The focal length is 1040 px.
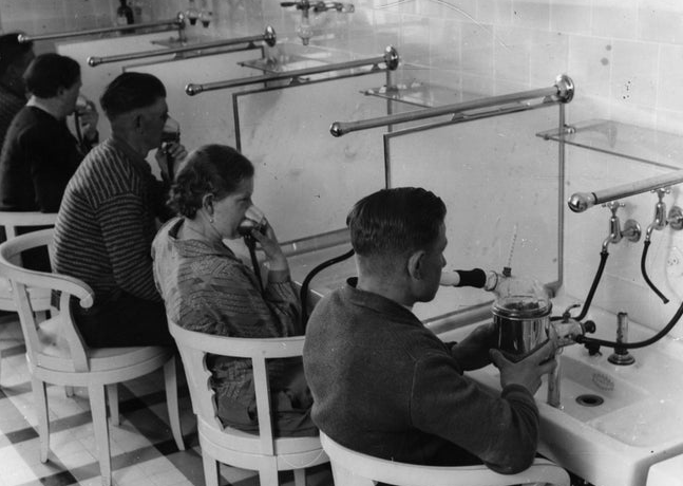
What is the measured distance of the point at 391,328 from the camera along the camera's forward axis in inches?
71.4

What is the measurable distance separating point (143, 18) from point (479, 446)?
131 inches

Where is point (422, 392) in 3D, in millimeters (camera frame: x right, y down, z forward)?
(136, 251, 1750)

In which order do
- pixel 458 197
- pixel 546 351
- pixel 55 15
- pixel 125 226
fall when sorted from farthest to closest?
1. pixel 55 15
2. pixel 125 226
3. pixel 458 197
4. pixel 546 351

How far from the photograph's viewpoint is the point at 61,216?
3043 millimetres

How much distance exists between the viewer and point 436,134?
8.00 ft

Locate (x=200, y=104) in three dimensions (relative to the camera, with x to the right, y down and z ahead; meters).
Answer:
(-0.52, -0.51, 3.79)

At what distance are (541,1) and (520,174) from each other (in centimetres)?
40

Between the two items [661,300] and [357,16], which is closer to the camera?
[661,300]

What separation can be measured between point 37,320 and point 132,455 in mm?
1289

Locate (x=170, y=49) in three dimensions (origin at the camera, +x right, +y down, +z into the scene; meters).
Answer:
(-0.64, -0.72, 3.89)

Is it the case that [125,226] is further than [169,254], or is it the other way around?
[125,226]

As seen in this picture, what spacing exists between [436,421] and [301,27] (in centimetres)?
205

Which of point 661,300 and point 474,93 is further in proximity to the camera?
point 474,93

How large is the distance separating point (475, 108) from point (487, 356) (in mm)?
651

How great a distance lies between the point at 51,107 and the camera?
11.9ft

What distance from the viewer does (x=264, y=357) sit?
2.33 meters

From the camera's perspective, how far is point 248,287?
2.44 meters

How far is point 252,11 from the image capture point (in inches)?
153

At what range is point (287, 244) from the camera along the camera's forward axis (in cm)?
318

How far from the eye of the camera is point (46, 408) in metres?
3.17

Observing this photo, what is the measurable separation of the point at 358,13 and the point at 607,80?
1100 millimetres

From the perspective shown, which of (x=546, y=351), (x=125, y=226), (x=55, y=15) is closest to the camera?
(x=546, y=351)
